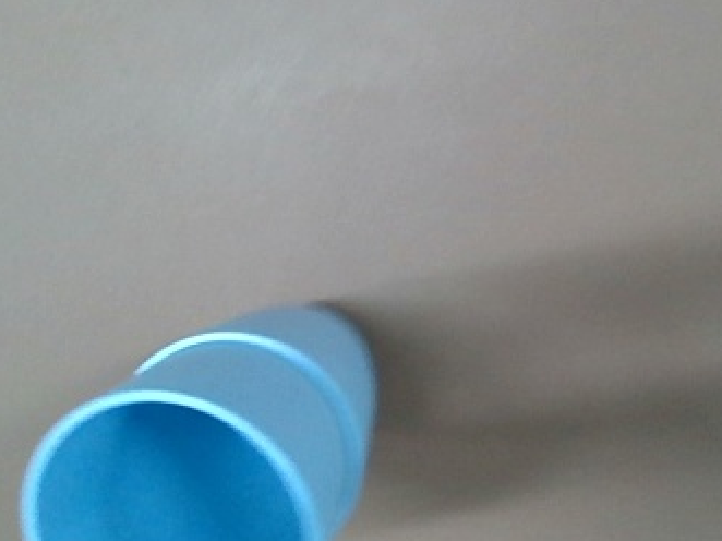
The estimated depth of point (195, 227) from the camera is 36.3 centimetres.
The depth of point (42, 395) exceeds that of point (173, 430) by 10.0 centimetres.
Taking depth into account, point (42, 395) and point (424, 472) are 17.4 centimetres apart.
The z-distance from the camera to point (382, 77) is 34.2 centimetres.
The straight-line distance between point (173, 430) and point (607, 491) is 18.3 centimetres.
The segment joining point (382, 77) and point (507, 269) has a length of 9.3 centimetres.
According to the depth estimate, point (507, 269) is 34.5 centimetres from the camera.
